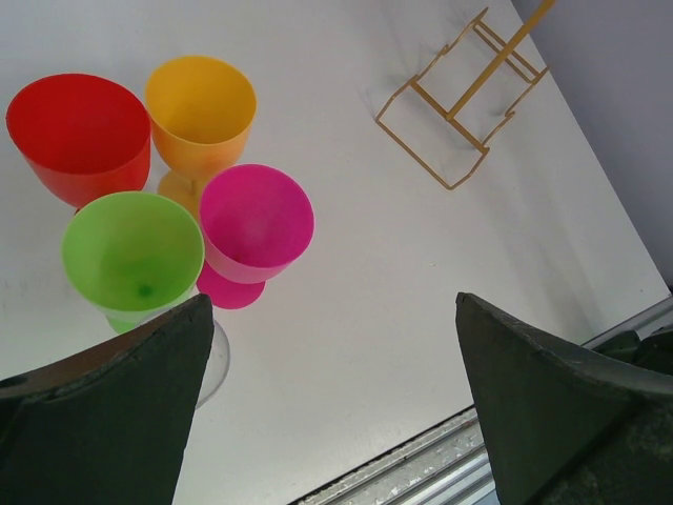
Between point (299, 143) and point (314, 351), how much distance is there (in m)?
0.264

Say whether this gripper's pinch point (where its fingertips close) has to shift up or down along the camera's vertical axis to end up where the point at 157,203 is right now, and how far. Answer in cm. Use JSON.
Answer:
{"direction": "up", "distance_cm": 5.2}

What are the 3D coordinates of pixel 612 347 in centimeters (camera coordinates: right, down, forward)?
(39.8, 13.8, 59.0)

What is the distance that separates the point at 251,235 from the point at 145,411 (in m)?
0.291

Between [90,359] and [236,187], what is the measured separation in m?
0.251

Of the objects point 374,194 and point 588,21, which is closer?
point 374,194

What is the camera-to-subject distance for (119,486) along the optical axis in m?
0.086

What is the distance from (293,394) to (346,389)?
0.059m

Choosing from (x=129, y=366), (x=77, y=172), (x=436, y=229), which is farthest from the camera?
(x=436, y=229)

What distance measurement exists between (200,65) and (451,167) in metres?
0.401

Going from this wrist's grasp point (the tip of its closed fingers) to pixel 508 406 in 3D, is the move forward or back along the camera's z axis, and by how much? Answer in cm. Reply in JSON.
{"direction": "back", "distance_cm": 4.4}

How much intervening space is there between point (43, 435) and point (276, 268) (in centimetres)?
23.2

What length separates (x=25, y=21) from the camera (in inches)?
17.84

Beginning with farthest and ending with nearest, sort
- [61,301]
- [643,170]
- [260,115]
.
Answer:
1. [643,170]
2. [260,115]
3. [61,301]

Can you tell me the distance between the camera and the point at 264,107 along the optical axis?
0.529 meters

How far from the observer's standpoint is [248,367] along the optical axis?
41.9 cm

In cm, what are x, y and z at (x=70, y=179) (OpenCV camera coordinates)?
(-17.4, -4.8, 26.2)

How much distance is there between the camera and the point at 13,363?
350 mm

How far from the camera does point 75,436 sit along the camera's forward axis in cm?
7.1

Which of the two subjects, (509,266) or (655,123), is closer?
(509,266)

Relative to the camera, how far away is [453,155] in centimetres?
62.4

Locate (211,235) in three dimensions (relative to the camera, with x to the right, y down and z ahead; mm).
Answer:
(-113, -16, 363)

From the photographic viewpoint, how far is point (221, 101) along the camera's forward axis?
14.02 inches

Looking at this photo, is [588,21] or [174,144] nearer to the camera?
[174,144]

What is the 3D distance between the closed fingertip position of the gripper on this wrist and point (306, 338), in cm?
31.2

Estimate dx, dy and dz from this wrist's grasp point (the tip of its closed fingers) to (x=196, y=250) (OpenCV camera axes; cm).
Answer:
(-9.8, -2.0, 13.6)

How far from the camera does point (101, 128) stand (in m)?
0.315
